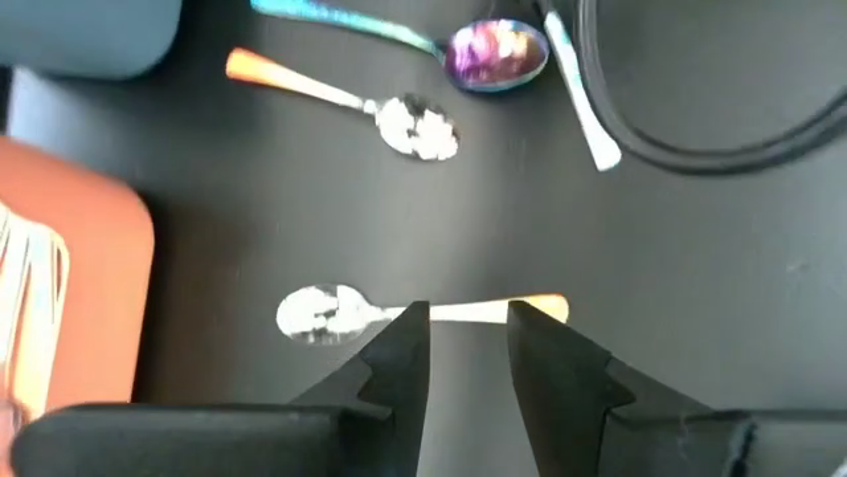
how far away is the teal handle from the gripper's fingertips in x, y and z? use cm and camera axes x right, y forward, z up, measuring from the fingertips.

(-3.8, 16.9, 16.0)

